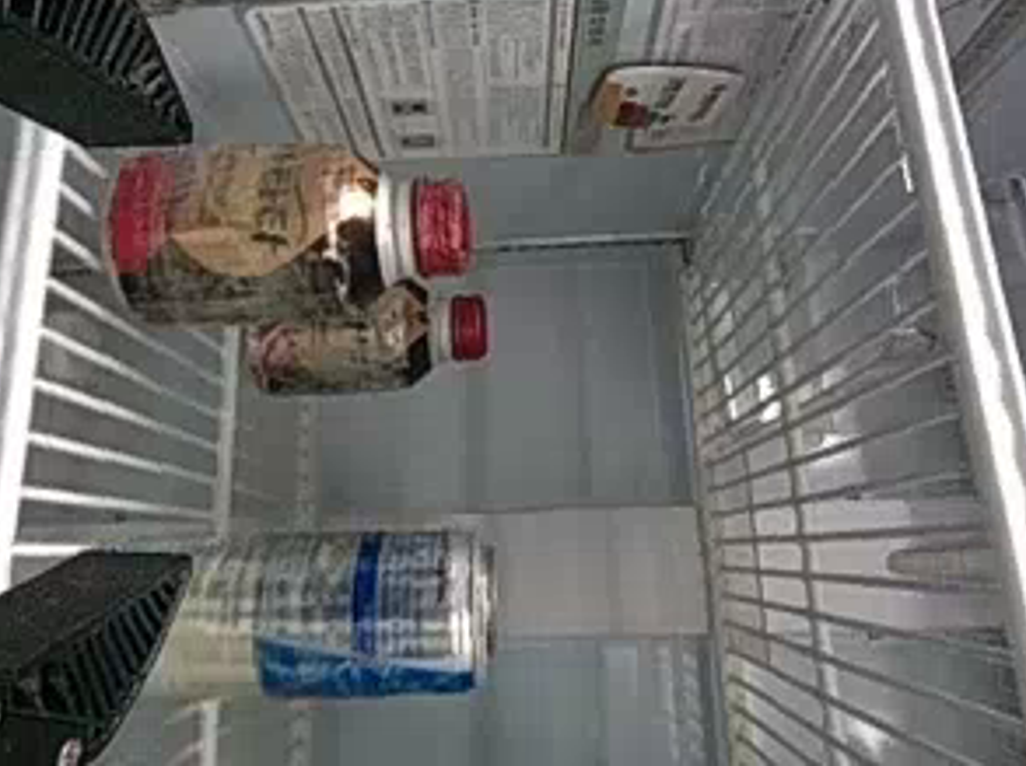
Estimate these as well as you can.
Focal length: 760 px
What does the bottle at (260,232) measure across? (Unit: inches)
2.5 inches

Estimate how far from the lens the red cap at (442,211) is. (Unit: inches)
10.6 inches

Which measures more along its longest side: the bottle at (260,232) or the red cap at (442,211)?
the bottle

How wide should I open the fingers to get around the red cap at (442,211)? (Unit: inches)
0.8 inches

